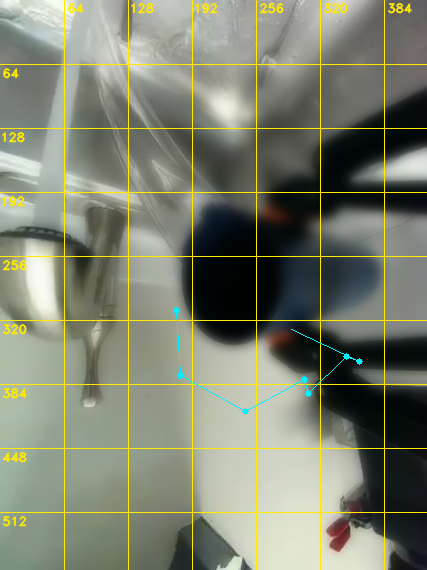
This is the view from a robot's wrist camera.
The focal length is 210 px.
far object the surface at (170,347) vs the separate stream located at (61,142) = the surface at (170,347)
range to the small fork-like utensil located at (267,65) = 34.1 cm
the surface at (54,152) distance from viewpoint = 11.6 cm
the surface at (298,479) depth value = 52.6 cm
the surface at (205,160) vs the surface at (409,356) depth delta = 32.8 cm
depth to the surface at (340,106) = 31.0 cm
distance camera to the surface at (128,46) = 30.2 cm
